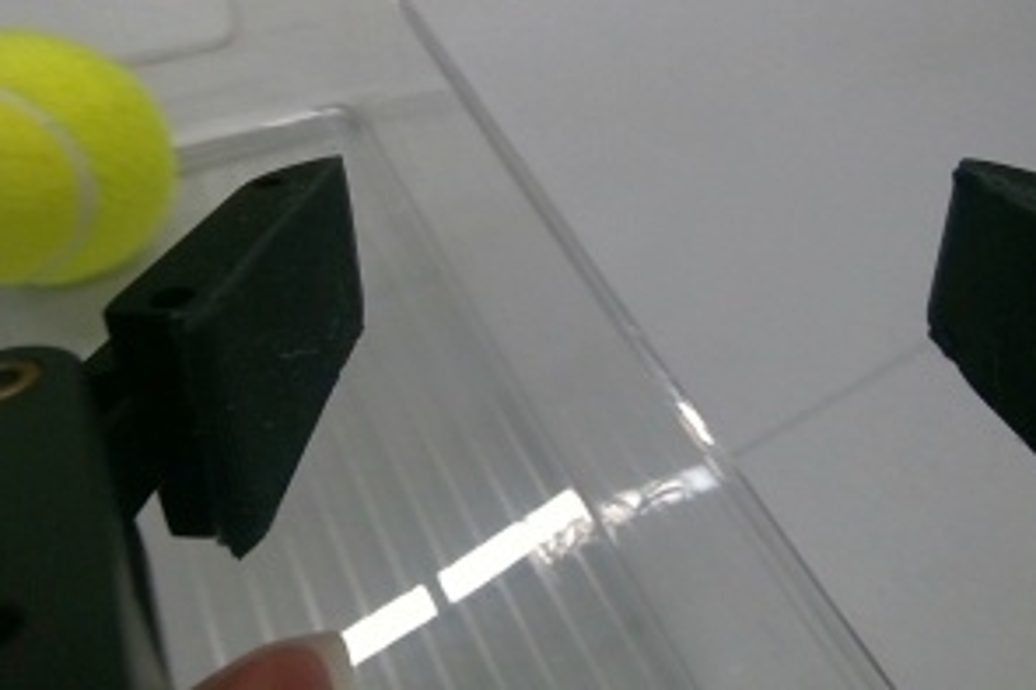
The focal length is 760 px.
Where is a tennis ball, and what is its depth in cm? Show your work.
Location: (12, 162)
Edge pixels: (17, 29), (17, 285)
Apparent span = 285 − 29 = 256 px
Physical span ≈ 6.1 cm
Distance from the camera = focal length × physical span / apparent span = 760 × 6.1 / 256 = 18.1 cm
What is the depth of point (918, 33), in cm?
38.4
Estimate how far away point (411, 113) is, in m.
0.283
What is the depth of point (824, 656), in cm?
18.6
